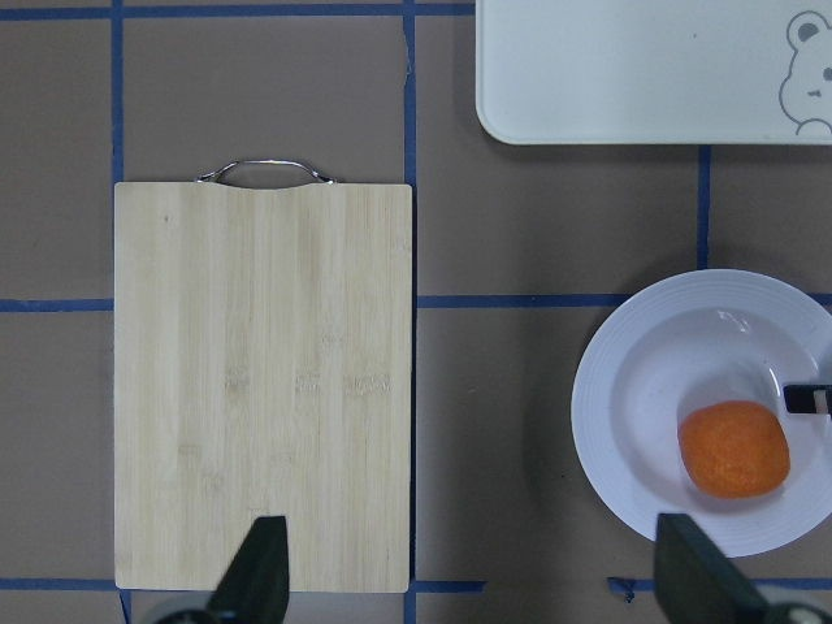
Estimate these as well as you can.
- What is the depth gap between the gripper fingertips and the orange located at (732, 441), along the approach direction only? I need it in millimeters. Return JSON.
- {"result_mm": 290}
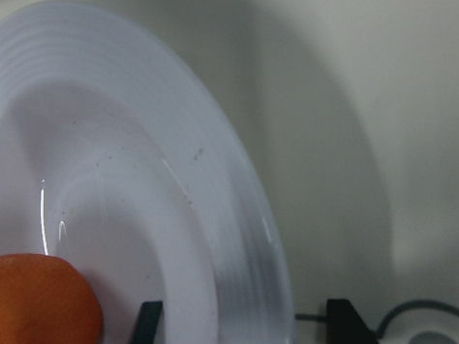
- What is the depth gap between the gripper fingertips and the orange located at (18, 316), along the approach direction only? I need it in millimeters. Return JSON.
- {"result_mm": 18}
